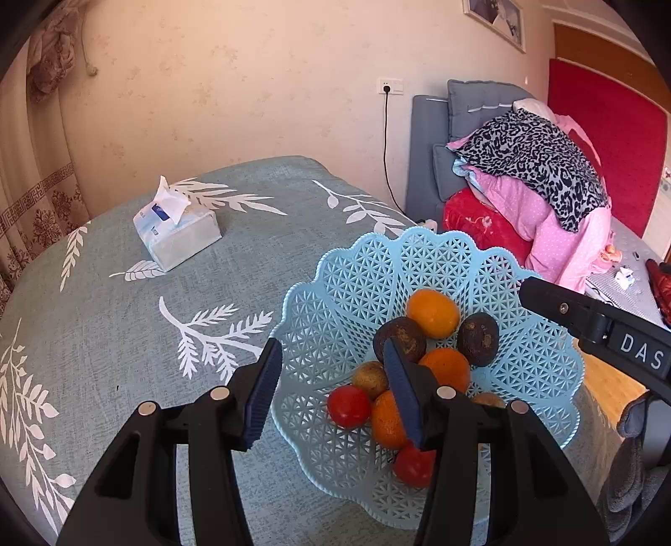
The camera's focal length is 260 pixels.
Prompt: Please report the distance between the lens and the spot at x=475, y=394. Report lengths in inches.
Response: Approximately 6.2 in.

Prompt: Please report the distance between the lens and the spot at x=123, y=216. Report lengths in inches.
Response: Approximately 13.4 in.

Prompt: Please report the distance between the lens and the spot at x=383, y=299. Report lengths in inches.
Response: Approximately 8.4 in.

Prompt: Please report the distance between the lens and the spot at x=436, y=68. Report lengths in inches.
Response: Approximately 42.7 in.

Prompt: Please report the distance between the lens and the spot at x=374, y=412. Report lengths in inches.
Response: Approximately 5.2 in.

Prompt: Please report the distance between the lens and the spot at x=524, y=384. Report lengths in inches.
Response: Approximately 5.6 in.

